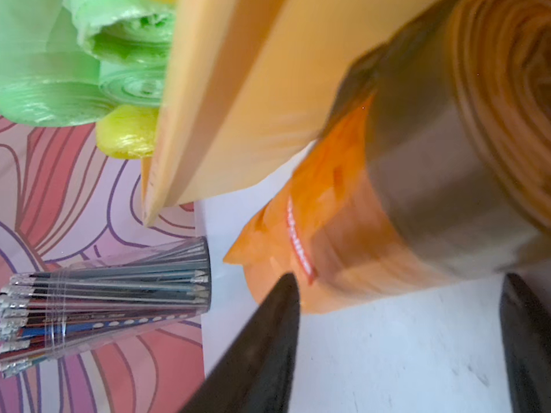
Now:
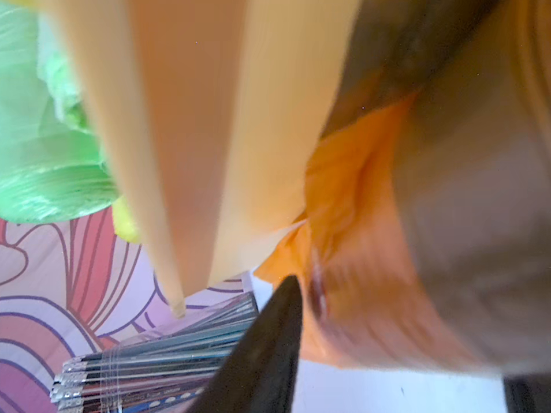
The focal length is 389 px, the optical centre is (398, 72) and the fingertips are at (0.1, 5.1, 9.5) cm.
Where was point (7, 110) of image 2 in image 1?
[17, 23]
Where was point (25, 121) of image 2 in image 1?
[34, 35]
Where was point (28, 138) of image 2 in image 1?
[35, 50]
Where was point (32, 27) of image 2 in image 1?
out of view
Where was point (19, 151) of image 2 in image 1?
[26, 61]
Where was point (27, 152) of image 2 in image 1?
[34, 63]
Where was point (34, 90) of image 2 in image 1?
[44, 9]
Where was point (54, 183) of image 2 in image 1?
[54, 94]
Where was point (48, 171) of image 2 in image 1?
[51, 82]
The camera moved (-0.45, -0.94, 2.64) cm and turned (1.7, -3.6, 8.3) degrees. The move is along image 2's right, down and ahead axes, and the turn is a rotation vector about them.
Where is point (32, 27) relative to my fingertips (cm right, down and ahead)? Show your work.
Same point in image 1: out of view, so can't triangulate
Depth by eye: about 15.5 cm
Right of the camera = (x - centre x) * depth / focal length = (32 - 398) * 15.5 / 389 = -14.6 cm
Down from the camera = (y - centre y) * depth / focal length = (27 - 72) * 15.5 / 389 = -1.8 cm
Offset = (right, down, depth) - fingertips = (-14.6, -1.8, 15.5) - (0.1, 5.1, 9.5) = (-14.7, -6.9, 6.0) cm
If I closed now, would that point be between the fingertips? no
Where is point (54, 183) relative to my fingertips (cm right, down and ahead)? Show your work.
Same point in image 1: (54, 94)
Lens distortion: small, but non-square pixels can throw off triangulation
Depth by eye: about 14.5 cm
Right of the camera: about -12.8 cm
Down from the camera: about 3.9 cm
Offset = (right, down, depth) - fingertips = (-12.8, 3.9, 14.5) - (0.1, 5.1, 9.5) = (-12.9, -1.2, 5.0) cm
If I closed now, would that point be between the fingertips? no
